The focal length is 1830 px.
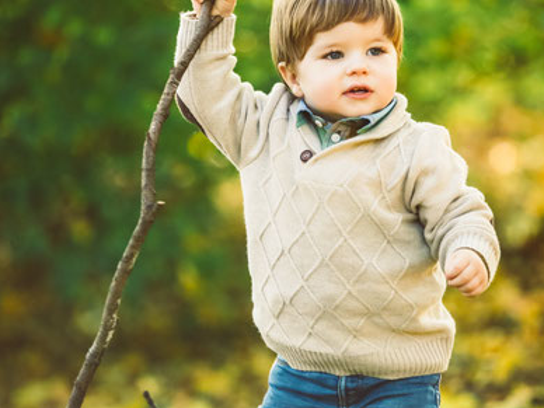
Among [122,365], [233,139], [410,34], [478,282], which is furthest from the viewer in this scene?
[122,365]

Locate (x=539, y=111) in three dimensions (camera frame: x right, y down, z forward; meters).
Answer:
(2.03, -0.70, 13.86)

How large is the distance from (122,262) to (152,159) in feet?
0.77

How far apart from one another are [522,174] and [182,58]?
1117cm

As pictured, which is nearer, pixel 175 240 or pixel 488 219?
pixel 488 219

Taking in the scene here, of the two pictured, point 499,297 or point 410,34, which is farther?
point 499,297

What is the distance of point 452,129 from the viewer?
15821 mm

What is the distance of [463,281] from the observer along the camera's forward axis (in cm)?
357

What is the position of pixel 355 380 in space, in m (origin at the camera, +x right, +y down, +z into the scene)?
(0.19, 0.40, 4.13)

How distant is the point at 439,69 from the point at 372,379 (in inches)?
294

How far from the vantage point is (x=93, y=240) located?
10.5 m

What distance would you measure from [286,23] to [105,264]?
629cm

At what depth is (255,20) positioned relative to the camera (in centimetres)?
885

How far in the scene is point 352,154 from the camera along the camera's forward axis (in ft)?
13.2

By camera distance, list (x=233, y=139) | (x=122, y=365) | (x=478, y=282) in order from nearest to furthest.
1. (x=478, y=282)
2. (x=233, y=139)
3. (x=122, y=365)

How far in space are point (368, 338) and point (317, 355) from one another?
0.13 meters

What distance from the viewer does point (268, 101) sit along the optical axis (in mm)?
4342

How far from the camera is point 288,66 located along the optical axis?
4.26 metres

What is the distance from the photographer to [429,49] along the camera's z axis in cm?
1081

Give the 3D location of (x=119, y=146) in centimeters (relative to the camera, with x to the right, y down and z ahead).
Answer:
(-90, -34, 1078)

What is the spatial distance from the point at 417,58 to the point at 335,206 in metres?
6.27

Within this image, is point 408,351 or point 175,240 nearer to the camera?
point 408,351

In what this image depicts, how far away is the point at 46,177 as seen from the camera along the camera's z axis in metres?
10.3
